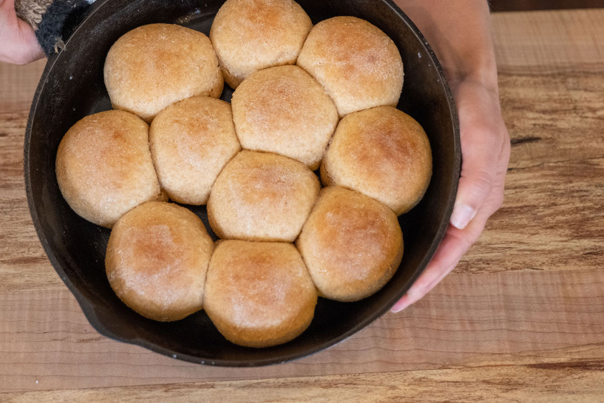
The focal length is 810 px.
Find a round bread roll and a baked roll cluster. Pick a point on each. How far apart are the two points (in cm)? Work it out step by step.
Round bread roll: pixel (159, 261), depth ≈ 55.0 cm
Baked roll cluster: pixel (250, 167), depth ≈ 57.3 cm
Gap across the image ≈ 8.8 cm
Depth gap = 57.3 - 55.0 = 2.3 cm
Distance = √(gap across the image² + depth gap²) = √(8.8² + 2.3²) = 9.1 cm
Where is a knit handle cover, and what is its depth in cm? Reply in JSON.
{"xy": [28, 1], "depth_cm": 61.0}
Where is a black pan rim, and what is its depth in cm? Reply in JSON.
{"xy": [361, 321], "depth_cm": 53.1}
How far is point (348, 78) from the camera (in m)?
0.602
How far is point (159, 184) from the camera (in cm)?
59.5
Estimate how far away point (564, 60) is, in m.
0.765
